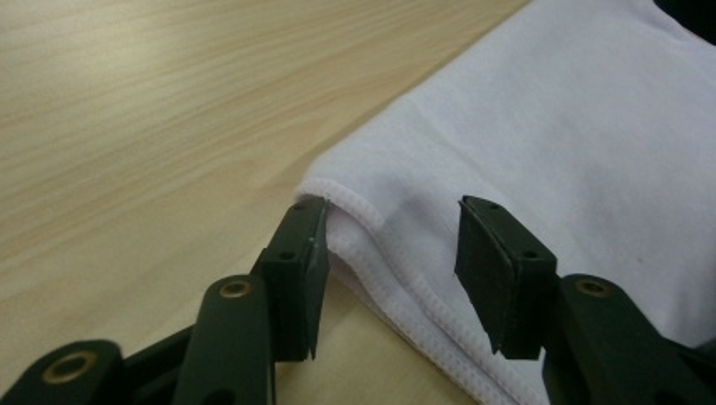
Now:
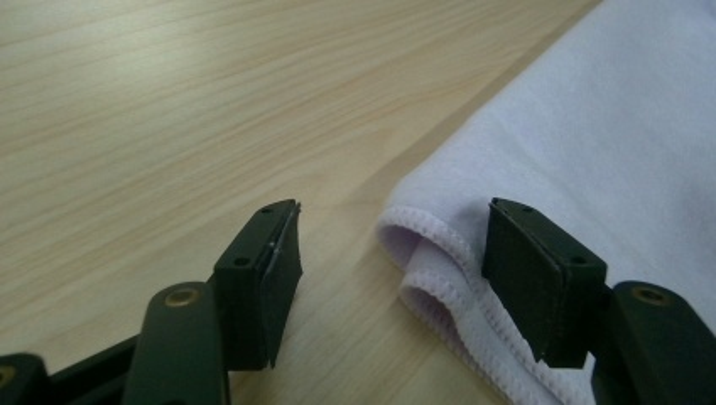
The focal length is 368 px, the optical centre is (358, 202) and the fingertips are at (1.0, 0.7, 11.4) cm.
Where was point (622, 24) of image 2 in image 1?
[546, 22]
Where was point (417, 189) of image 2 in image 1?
[331, 162]
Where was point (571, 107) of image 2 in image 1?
[487, 94]
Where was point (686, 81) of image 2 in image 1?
[604, 74]
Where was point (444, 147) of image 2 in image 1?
[362, 127]
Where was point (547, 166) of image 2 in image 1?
[458, 144]
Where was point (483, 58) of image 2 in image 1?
[417, 54]
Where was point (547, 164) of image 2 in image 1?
[459, 143]
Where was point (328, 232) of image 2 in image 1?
[256, 210]
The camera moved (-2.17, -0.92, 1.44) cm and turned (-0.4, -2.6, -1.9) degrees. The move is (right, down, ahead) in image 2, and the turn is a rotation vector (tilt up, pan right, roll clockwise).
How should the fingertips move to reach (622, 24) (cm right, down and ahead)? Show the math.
Match in image 1: (546, 22)
Lens distortion: small
Without the rotation = (546, 22) rotated by (0.4, 2.6, 1.9) degrees = (574, 21)
Shift in x = 574 - 622 = -48 px
Pixels from centre = 574 - 358 = 216 px
Depth = (focal length * move right - pixels from centre * move ahead) / shift = (368 * (-2.17) - 216 * 1.44) / (-48) = (-798.56 - 311.04) / (-48) = -1109.6 / (-48) = 23.1 cm
Right of the camera: about 16.8 cm
Down from the camera: about -11.4 cm
Offset = (right, down, depth) - fingertips = (16.8, -11.4, 23.1) - (1.0, 0.7, 11.4) = (15.8, -12.1, 11.7) cm
Between the fingers? no
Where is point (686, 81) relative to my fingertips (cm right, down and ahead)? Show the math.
Match in image 1: (604, 74)
Lens distortion: small
Without the rotation = (604, 74) rotated by (0.4, 2.6, 1.9) degrees = (634, 76)
Shift in x = 634 - 686 = -52 px
Pixels from centre = 634 - 358 = 276 px
Depth = (focal length * move right - pixels from centre * move ahead) / shift = (368 * (-2.17) - 276 * 1.44) / (-52) = (-798.56 - 397.44) / (-52) = -1196 / (-52) = 23.0 cm
Right of the camera: about 20.7 cm
Down from the camera: about -7.7 cm
Offset = (right, down, depth) - fingertips = (20.7, -7.7, 23.0) - (1.0, 0.7, 11.4) = (19.7, -8.4, 11.6) cm
Between the fingers? no
